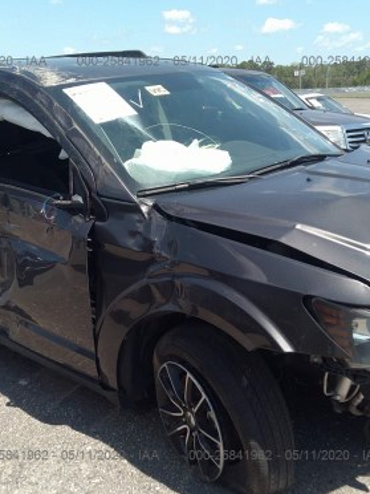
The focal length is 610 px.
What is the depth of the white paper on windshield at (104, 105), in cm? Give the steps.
Opposite edges: (62, 90), (137, 114)
Physical size ≈ 40.0 cm
Size in the image = √((137 − 62)² + (114 − 90)²) = 79 px
Depth = focal length × physical size ÷ size in the image = 610 × 40.0 ÷ 79 = 308.9 cm
